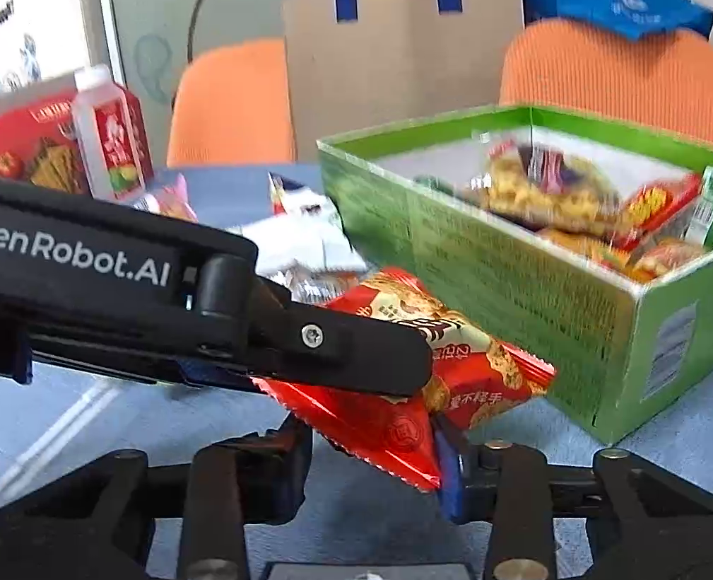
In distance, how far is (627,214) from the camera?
26.6cm

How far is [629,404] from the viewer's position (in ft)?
0.555

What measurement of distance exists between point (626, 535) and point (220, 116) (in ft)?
3.526

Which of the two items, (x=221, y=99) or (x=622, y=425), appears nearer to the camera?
(x=622, y=425)

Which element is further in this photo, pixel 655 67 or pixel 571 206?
pixel 655 67

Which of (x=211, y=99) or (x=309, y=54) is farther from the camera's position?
(x=211, y=99)

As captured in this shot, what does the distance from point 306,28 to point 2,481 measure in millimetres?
836

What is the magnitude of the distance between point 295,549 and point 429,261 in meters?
0.156

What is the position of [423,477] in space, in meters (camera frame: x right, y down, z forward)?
(0.015, 0.042, 0.112)

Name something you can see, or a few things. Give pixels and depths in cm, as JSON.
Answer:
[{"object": "red packet", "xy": [474, 370], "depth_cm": 13.6}, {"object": "small milk carton", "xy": [110, 136], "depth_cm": 51.0}, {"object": "green box", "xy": [509, 264], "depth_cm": 19.9}]

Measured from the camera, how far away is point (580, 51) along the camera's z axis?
615 millimetres

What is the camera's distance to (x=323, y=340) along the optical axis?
9.4cm

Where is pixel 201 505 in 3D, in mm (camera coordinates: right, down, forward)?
(-23, 32, 72)

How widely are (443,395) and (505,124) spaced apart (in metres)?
0.352

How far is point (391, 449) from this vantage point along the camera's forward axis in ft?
0.380

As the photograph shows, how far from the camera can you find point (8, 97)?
477 millimetres

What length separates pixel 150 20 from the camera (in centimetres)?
126.5

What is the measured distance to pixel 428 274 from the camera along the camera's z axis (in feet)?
0.888
